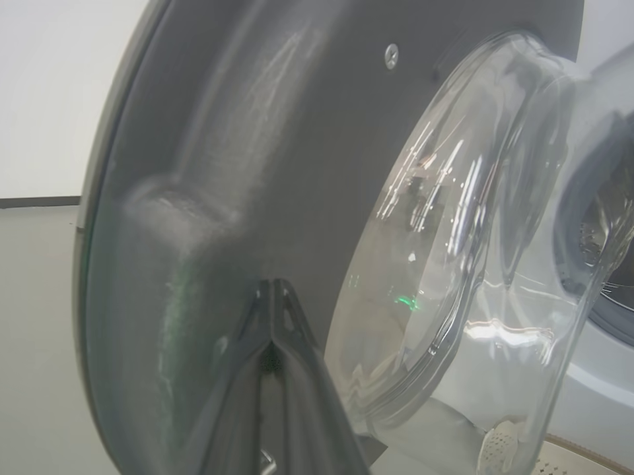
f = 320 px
| pixel (625, 441) distance to camera | 46.7 cm. |
| pixel (574, 458) to pixel (573, 448) straight line | 1.3 cm. |
| depth reading for pixel (573, 448) | 48.2 cm. |
| pixel (624, 448)–pixel (625, 441) distance | 1.5 cm. |
